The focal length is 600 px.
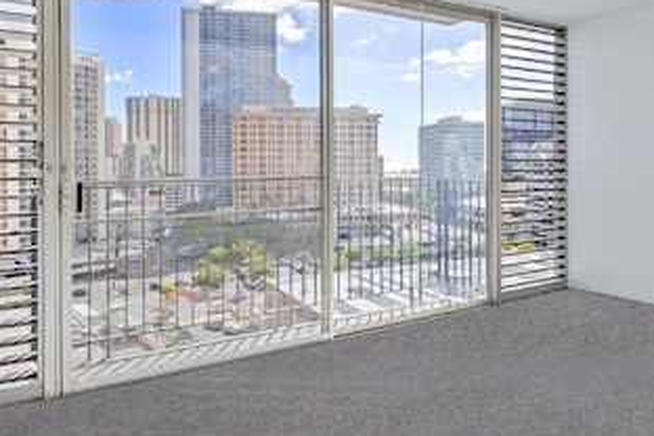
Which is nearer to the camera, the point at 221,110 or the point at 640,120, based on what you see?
the point at 221,110

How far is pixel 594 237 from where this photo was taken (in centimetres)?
484

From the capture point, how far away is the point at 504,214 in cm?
465

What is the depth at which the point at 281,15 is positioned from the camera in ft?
11.9

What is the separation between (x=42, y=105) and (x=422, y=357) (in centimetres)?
235

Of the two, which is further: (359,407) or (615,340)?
(615,340)

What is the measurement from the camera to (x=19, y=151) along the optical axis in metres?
2.99

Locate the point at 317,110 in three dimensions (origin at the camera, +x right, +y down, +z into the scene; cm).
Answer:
(-4, -68, 377)

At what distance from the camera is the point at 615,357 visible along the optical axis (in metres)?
3.30

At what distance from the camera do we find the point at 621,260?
183 inches

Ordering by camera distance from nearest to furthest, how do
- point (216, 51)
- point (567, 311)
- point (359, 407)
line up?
point (359, 407)
point (216, 51)
point (567, 311)

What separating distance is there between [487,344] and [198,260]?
1.80 metres

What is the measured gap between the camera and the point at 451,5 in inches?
167

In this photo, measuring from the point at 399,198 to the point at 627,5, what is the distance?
2.26 metres

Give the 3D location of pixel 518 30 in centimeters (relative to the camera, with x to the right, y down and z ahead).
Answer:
(157, -153, 464)

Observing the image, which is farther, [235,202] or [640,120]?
[640,120]

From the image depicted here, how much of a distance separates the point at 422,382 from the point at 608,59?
123 inches

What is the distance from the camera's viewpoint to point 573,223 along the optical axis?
4.99 m

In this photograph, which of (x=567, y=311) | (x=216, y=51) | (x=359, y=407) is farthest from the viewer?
(x=567, y=311)

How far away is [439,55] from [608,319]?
2236 millimetres

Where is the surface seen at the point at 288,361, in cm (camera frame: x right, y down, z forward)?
(-19, 79, 351)

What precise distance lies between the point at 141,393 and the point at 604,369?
2.36 meters

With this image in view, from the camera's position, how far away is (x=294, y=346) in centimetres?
376
